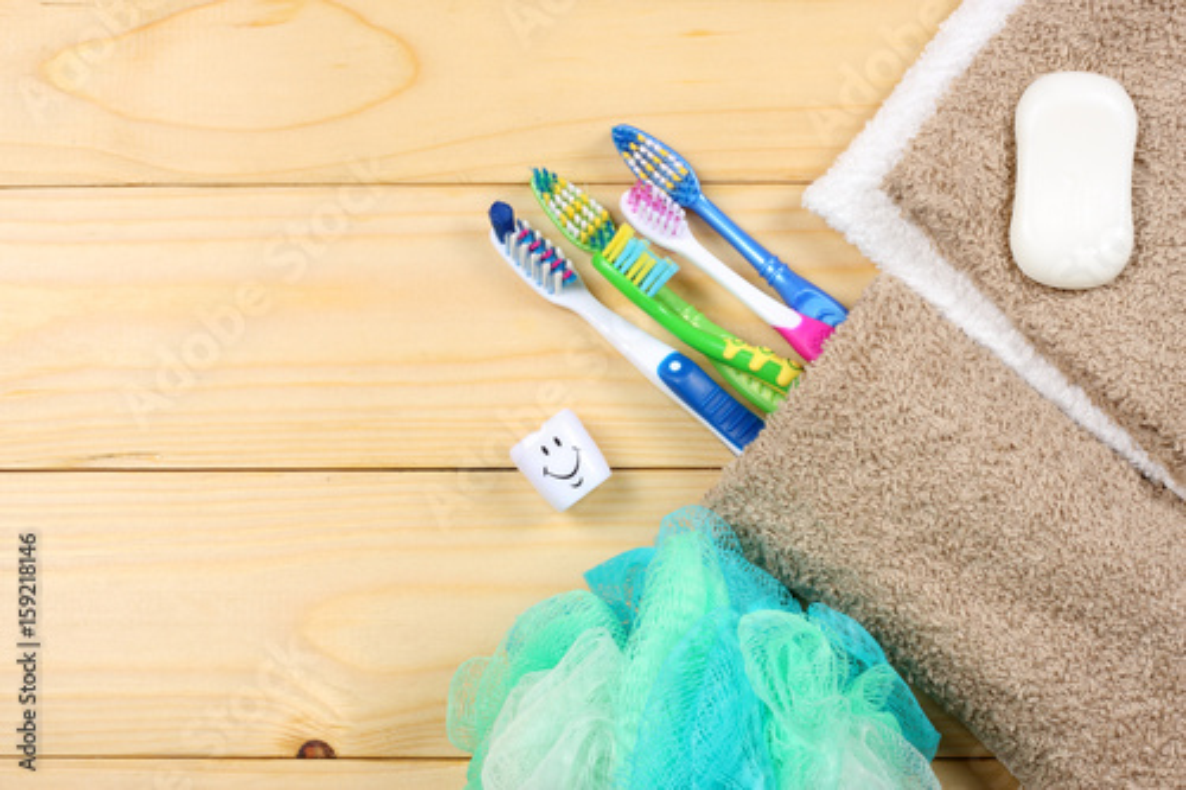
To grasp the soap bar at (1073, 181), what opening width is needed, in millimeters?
39 mm
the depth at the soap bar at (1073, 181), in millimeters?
458 mm
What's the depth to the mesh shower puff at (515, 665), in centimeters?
45.4 cm
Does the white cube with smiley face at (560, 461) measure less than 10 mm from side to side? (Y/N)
N
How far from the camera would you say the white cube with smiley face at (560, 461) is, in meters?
0.489 m
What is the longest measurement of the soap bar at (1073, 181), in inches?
3.0 in
